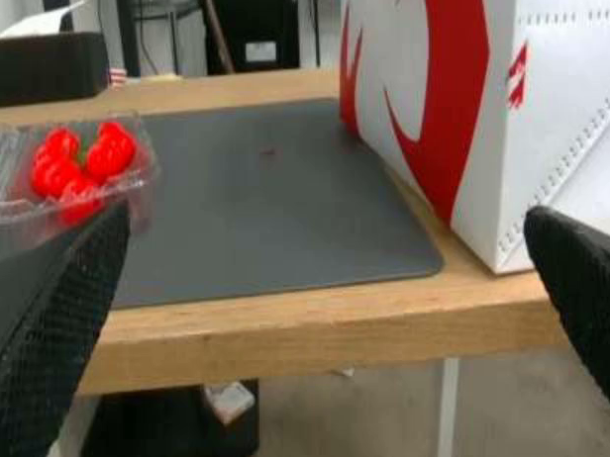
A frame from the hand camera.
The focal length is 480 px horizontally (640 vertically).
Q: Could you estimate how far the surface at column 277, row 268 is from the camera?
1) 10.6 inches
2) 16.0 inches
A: 1
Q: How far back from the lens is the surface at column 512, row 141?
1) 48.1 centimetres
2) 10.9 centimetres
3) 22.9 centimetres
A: 3
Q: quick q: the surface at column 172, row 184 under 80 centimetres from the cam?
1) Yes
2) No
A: 1
